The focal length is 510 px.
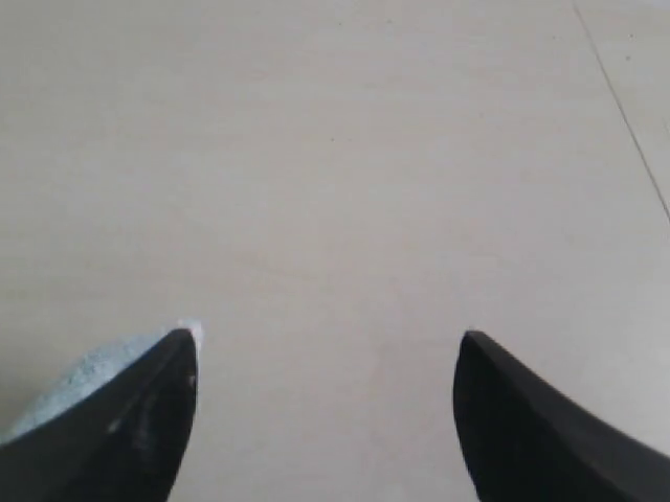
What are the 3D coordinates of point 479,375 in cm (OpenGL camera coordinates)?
(2.9, -3.0, -10.2)

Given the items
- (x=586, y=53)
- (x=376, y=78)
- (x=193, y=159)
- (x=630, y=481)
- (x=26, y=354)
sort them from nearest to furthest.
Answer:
(x=630, y=481) → (x=26, y=354) → (x=193, y=159) → (x=376, y=78) → (x=586, y=53)

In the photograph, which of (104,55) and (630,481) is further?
(104,55)

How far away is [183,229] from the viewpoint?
27.1 cm

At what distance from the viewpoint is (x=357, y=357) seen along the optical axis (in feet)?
0.884

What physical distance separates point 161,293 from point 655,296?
313 mm

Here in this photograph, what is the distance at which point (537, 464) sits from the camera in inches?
3.10

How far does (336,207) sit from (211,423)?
13.4 centimetres

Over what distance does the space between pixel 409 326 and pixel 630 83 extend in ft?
1.037

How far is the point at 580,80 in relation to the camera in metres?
0.422

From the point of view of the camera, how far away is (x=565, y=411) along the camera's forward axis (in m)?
0.083

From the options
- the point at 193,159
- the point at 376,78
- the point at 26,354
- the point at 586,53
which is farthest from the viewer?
the point at 586,53

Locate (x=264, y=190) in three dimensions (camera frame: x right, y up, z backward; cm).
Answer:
(-4.0, 1.9, -29.5)

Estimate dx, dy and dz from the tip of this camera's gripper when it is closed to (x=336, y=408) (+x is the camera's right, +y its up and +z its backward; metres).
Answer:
(0.002, -0.059, -0.135)

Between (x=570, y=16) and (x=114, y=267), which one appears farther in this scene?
(x=570, y=16)

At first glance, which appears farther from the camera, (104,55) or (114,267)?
(104,55)

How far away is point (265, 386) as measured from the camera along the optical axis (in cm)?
25.0

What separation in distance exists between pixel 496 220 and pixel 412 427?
144mm

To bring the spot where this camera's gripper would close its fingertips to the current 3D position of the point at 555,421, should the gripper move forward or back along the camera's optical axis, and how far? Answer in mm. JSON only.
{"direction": "back", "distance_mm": 41}

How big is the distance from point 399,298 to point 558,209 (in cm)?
14.3

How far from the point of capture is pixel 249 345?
25.6 cm

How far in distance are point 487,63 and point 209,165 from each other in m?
0.234

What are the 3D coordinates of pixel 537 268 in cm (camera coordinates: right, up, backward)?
(12.9, -2.8, -32.8)

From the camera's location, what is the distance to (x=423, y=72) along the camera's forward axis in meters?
0.374

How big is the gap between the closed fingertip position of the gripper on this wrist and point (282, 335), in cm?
14.7

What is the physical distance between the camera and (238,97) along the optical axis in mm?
317

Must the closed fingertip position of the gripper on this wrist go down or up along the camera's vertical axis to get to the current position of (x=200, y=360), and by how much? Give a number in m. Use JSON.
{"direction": "down", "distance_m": 0.033}
